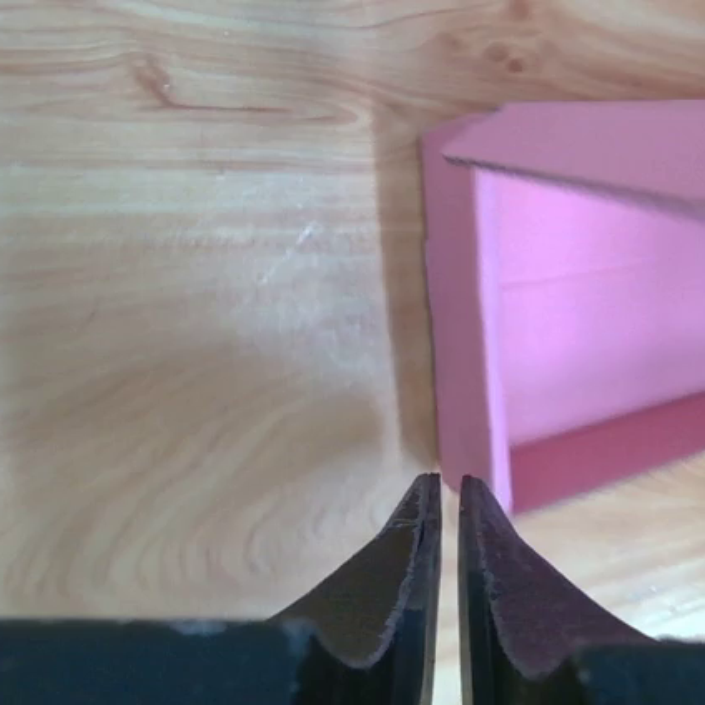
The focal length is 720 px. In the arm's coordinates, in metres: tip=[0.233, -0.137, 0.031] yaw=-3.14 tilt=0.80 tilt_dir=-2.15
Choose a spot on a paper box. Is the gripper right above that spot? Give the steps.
Paper box: at (684, 245)
Where the gripper would land: (397, 456)
Error right in the picture ≈ 0.086 m
Error up in the picture ≈ 0.050 m
Picture right, in the arm's axes = (cos(yaw), sin(yaw)) = (cos(-3.14), sin(-3.14)) = (-1.000, -0.002)
Picture up, in the arm's axes = (-sin(yaw), cos(yaw)) = (0.002, -1.000)
Move = error right × picture right + error up × picture up = 0.086 × (-1.000, -0.002) + 0.050 × (0.002, -1.000) = (-0.086, -0.050) m
Goal = tip + move = (0.233, -0.137) + (-0.086, -0.050) = (0.147, -0.187) m
Length of the move = √((-0.086)² + (-0.050)²) = 0.099 m
Lined up (within 0.02 m)? 0.099 ≥ 0.02, so no
